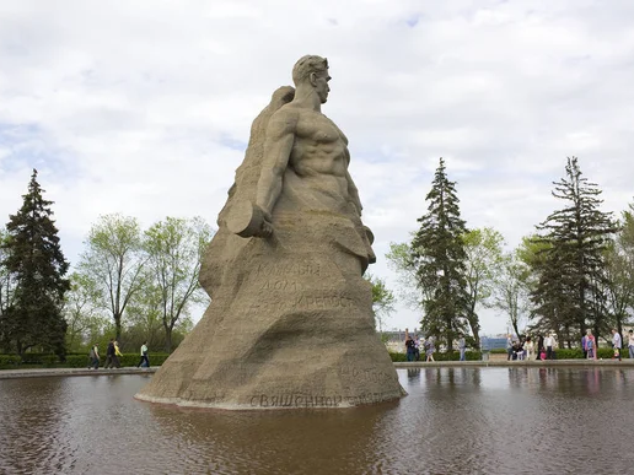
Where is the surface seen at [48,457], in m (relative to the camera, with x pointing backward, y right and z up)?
(-5.67, -2.52, -2.07)

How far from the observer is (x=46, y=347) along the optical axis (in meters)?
34.0

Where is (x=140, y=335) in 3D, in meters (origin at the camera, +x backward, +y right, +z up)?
(-51.72, -15.15, -8.45)

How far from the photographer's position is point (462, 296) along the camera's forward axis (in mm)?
41263

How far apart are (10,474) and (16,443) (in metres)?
1.55

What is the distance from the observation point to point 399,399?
979 centimetres

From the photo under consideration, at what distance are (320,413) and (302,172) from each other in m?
4.45

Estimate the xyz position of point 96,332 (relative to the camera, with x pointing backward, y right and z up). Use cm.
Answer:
(-5266, -1928, -827)

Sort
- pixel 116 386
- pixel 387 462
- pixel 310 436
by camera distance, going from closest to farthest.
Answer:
1. pixel 387 462
2. pixel 310 436
3. pixel 116 386

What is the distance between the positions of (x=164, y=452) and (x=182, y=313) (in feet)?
153

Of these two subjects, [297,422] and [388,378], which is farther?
[388,378]

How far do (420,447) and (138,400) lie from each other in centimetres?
585

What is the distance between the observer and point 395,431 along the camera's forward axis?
6739 millimetres

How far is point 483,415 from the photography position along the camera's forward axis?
25.8 ft

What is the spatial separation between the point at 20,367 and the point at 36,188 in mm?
12908

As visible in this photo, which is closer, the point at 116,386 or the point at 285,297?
the point at 285,297

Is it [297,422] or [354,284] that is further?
[354,284]

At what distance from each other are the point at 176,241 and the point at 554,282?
2851 cm

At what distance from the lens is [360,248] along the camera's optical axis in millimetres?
10369

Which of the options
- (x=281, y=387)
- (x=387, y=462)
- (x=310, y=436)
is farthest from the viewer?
(x=281, y=387)

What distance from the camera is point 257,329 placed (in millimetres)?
9062

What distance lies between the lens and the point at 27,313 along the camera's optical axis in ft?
111

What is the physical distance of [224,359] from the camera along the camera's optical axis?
29.4 feet
